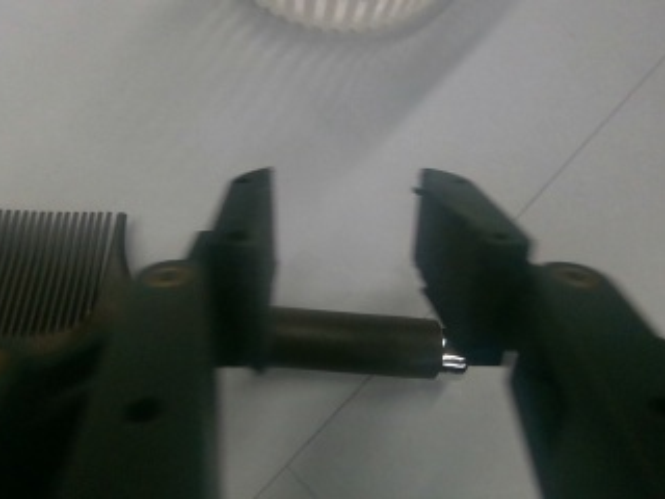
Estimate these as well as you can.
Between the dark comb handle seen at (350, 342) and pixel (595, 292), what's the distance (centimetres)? Around 7.6 cm
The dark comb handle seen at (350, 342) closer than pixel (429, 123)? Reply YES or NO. YES
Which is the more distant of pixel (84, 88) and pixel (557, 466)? Pixel (84, 88)
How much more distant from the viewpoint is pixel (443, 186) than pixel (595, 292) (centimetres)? Around 2.7 cm
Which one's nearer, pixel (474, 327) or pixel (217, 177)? Pixel (474, 327)
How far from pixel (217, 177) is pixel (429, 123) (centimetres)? Around 8.3 cm
